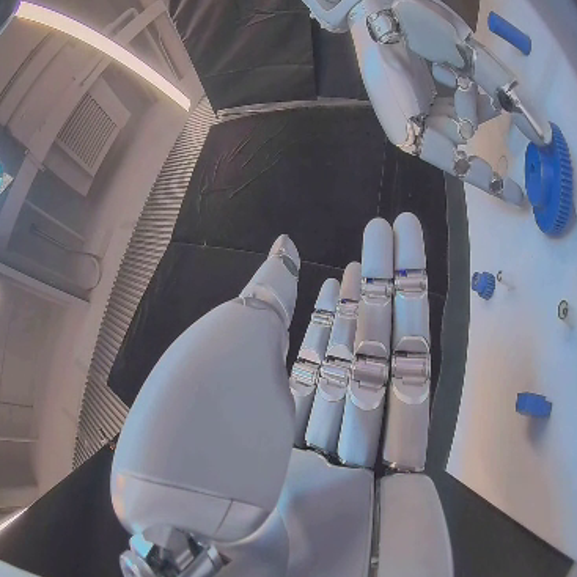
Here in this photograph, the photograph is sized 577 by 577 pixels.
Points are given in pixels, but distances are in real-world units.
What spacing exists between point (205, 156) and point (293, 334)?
106.6 centimetres

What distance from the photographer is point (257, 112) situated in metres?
1.193

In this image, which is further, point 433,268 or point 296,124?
point 296,124

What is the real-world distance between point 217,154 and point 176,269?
2.028ft

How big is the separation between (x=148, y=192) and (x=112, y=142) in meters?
0.811

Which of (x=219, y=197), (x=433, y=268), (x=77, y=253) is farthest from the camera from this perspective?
(x=77, y=253)

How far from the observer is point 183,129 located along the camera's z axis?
1.455 m

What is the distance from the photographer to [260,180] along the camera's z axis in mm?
996

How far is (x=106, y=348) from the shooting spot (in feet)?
3.320

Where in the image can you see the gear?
[552, 180]

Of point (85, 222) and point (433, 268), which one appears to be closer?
point (433, 268)

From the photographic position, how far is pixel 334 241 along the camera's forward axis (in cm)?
80.3

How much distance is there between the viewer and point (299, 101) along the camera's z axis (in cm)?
112.0

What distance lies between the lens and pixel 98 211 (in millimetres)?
1350

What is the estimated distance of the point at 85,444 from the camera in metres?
0.837

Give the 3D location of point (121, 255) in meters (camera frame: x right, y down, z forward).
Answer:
(-1.180, -0.230, 1.223)

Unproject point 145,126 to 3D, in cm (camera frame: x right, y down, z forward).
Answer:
(-132.5, -133.2, 157.8)

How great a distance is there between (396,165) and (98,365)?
6.288 ft
